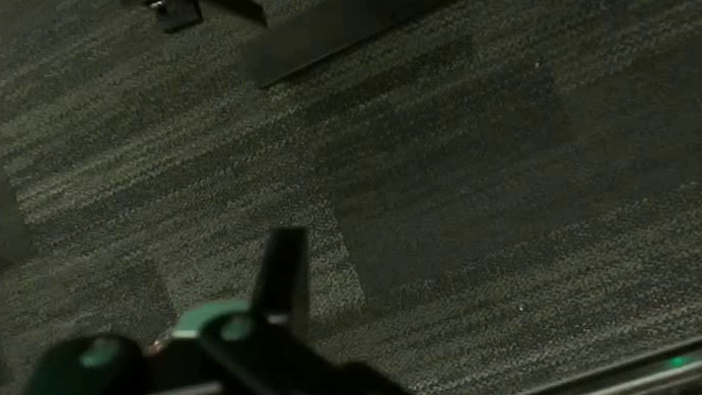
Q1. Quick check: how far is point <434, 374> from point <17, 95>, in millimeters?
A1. 833 mm.

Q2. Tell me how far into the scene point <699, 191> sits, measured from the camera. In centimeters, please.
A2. 95.4 cm.

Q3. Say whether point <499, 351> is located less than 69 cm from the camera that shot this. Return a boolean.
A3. False

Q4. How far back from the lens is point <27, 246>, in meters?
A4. 1.306 m.

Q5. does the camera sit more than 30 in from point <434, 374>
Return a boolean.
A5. True

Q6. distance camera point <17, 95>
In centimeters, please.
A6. 128.4 cm.

